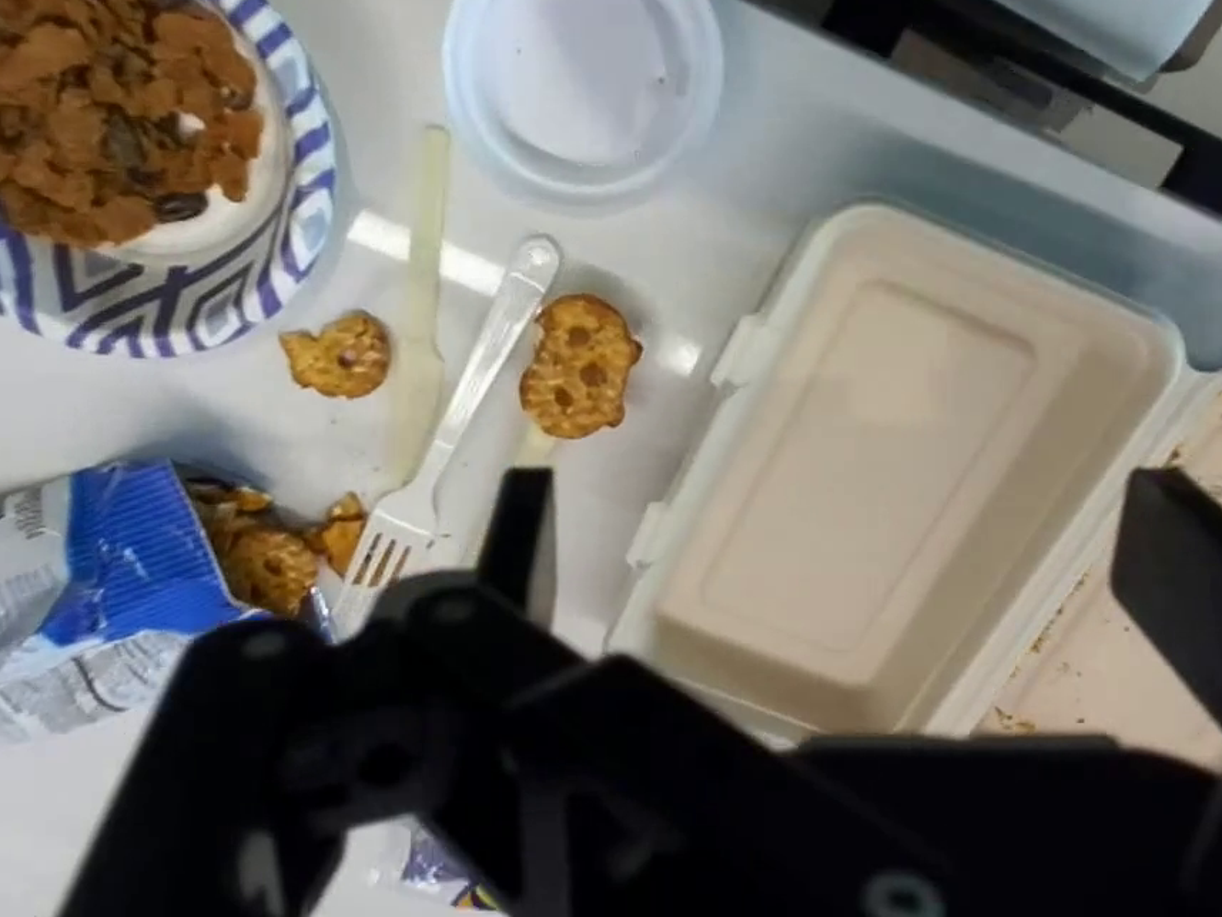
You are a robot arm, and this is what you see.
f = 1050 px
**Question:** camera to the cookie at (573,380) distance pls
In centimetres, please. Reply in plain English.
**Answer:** The cookie at (573,380) sits 39.6 cm from the camera.

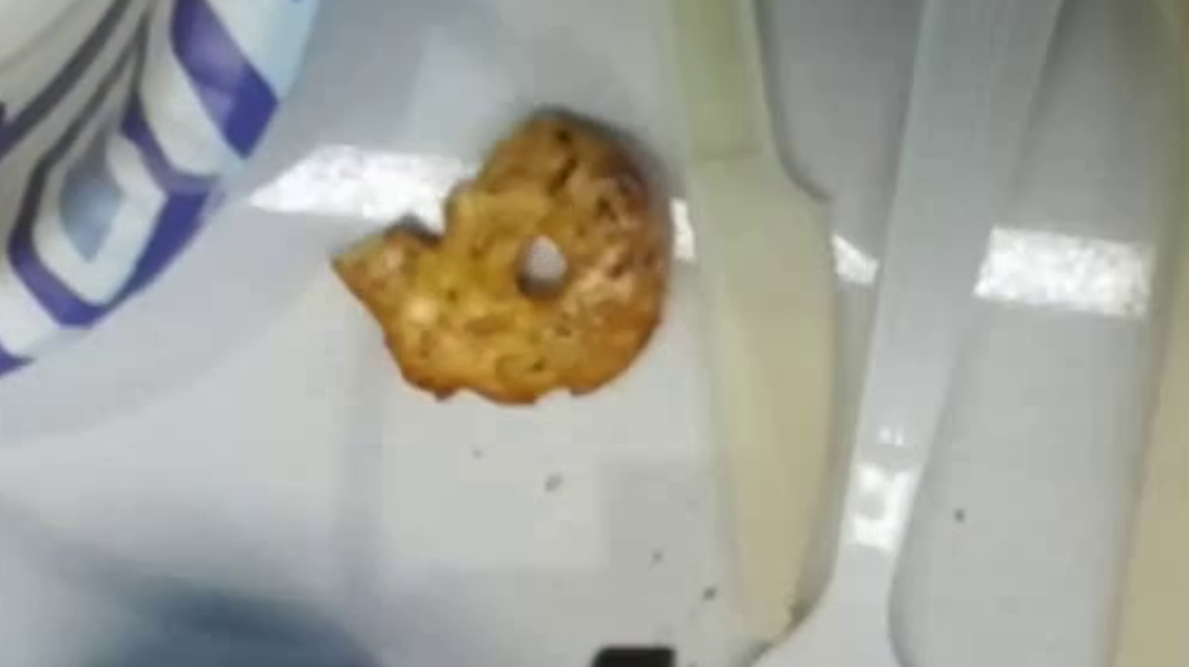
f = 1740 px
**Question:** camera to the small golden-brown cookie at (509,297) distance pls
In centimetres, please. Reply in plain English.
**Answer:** The small golden-brown cookie at (509,297) sits 22.1 cm from the camera.

